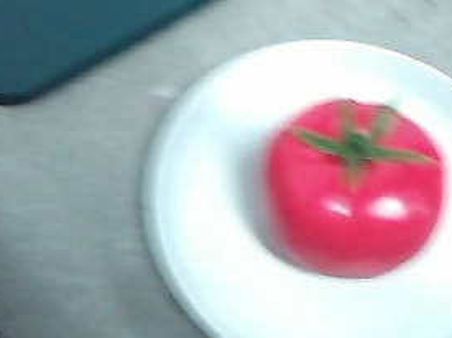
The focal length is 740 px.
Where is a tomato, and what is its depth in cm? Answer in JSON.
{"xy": [354, 171], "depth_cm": 29.9}
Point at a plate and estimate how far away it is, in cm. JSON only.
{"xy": [405, 330], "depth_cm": 33.2}
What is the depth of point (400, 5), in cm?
44.3
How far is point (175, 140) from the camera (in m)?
0.354
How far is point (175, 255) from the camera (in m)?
0.327
